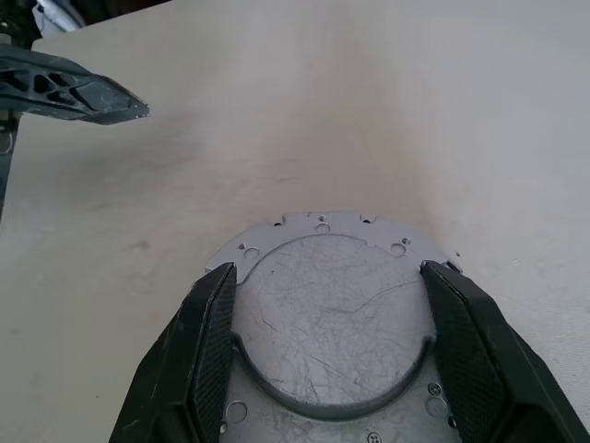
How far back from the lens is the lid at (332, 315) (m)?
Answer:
0.097 m.
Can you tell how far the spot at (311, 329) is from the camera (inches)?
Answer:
3.7 in.
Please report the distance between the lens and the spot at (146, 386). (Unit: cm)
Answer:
6.5 cm.
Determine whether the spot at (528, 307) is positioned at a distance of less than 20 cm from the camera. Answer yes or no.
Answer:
Yes.
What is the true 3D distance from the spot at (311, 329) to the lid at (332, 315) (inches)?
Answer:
0.3 in.
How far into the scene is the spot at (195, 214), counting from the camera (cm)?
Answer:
17.0 cm.
